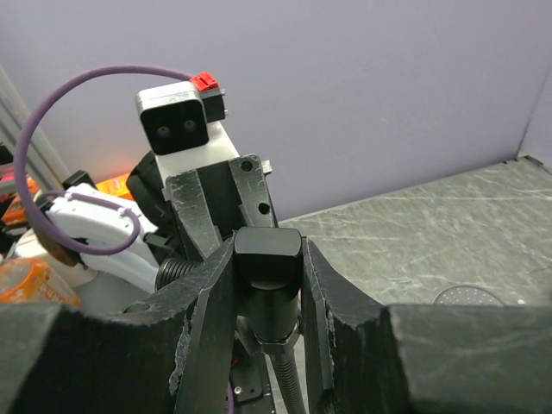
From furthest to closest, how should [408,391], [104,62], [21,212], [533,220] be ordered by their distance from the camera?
[21,212], [533,220], [104,62], [408,391]

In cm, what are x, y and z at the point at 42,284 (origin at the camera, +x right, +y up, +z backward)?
(-40.3, -13.3, -56.5)

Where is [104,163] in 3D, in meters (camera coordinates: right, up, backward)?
(-0.346, 0.082, -0.657)

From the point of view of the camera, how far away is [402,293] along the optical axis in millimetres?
602

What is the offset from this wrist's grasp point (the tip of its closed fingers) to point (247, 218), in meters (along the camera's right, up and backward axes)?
(-0.017, 0.010, -0.069)

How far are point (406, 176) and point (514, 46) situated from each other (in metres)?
0.33

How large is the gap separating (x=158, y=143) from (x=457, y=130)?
738mm

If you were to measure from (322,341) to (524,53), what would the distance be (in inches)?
33.89

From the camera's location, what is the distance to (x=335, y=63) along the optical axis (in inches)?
24.28

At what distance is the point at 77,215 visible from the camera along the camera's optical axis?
42.2 cm

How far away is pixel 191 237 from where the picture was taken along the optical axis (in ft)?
0.68

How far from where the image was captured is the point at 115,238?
416 millimetres

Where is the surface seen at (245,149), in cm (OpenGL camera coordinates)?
(-7.5, 11.3, -68.7)

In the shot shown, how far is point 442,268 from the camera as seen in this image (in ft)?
2.06

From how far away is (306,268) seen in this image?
0.11 meters

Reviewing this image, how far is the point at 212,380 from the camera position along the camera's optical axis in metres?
0.09

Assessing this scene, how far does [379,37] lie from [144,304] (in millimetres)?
650

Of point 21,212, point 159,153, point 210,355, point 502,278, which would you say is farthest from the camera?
point 21,212

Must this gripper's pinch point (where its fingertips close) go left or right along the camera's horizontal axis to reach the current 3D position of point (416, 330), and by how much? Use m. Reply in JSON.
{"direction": "right", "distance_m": 0.018}

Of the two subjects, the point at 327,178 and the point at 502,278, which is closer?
the point at 502,278

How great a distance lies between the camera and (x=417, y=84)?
26.75 inches

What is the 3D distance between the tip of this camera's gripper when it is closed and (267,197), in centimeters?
8.1

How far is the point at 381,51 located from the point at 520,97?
38.1cm

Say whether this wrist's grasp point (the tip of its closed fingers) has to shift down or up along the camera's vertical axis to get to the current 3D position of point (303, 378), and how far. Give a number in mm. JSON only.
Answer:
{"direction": "down", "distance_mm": 247}

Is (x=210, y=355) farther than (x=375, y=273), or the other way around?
(x=375, y=273)

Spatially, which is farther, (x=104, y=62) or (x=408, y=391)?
(x=104, y=62)

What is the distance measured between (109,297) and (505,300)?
730mm
